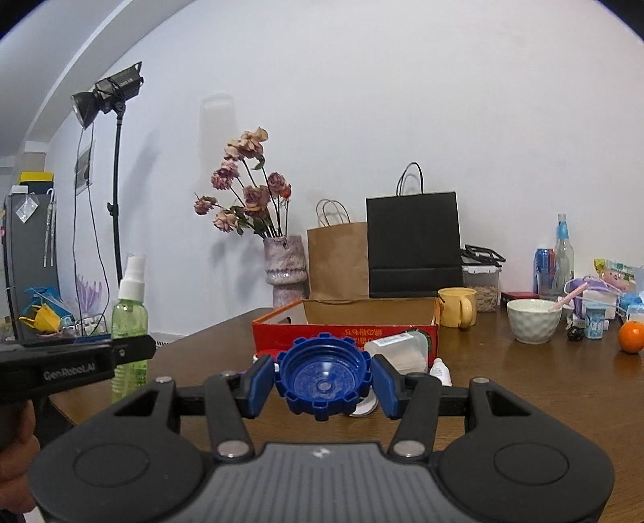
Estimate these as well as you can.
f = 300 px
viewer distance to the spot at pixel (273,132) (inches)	39
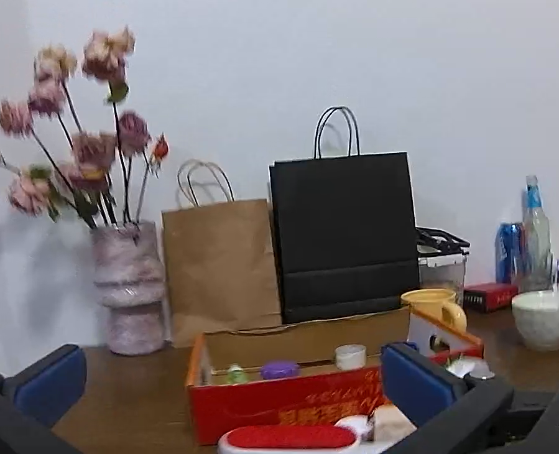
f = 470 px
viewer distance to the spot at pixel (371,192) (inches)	33
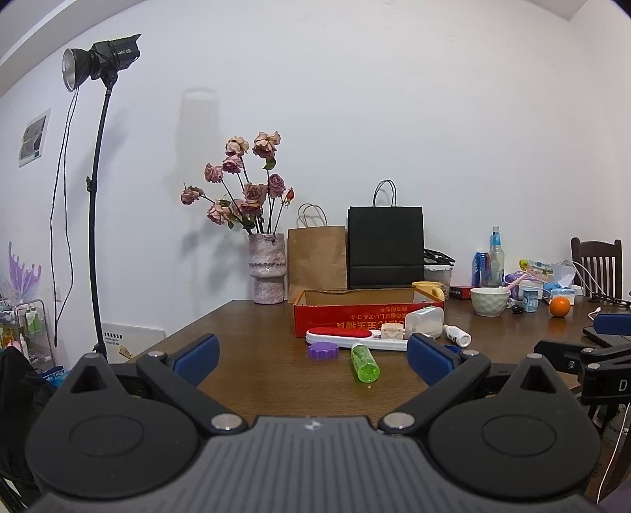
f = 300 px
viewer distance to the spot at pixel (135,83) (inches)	43
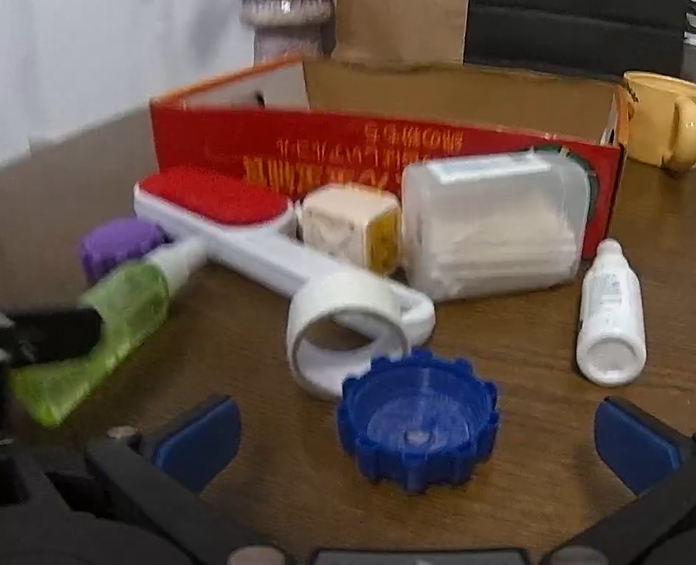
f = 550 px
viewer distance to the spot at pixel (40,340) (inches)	6
